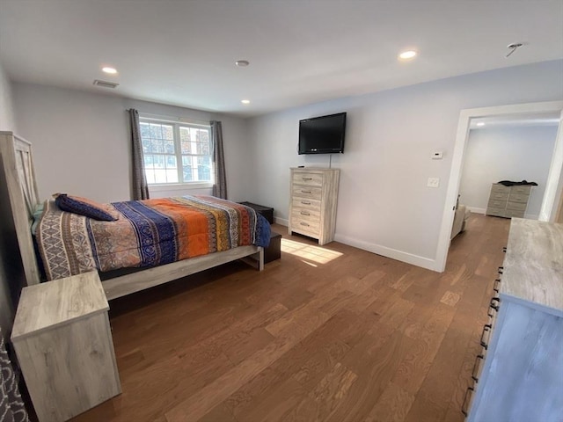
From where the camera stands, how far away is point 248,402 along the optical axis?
4.45ft

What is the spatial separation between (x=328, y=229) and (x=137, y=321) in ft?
9.64

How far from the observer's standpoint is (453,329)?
1984mm

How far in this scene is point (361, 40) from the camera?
192 centimetres

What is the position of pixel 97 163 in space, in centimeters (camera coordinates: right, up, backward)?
(-304, 79, -380)

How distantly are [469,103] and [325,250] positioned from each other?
2.59 m

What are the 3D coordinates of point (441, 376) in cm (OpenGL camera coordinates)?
(107, -111, -155)

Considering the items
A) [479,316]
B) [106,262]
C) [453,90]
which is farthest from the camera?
[453,90]

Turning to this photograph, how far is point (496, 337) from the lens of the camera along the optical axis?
866 millimetres

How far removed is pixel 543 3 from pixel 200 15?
219 cm

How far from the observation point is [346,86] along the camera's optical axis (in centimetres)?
313

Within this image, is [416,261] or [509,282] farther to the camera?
[416,261]

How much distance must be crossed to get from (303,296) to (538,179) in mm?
7387

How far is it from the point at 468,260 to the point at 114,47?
4970 millimetres

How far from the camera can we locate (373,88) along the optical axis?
125 inches

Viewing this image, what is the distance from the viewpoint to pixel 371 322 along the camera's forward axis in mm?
2051

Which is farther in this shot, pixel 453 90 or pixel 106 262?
pixel 453 90

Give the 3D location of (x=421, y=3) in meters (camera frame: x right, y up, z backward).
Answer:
(0.88, 1.30, -1.44)

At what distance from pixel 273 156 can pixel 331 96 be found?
1.89 meters

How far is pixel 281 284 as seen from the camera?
265 centimetres

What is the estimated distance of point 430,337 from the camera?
189cm

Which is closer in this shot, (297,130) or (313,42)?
(313,42)

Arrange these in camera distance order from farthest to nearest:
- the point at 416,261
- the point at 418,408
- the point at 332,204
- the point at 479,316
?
the point at 332,204, the point at 416,261, the point at 479,316, the point at 418,408
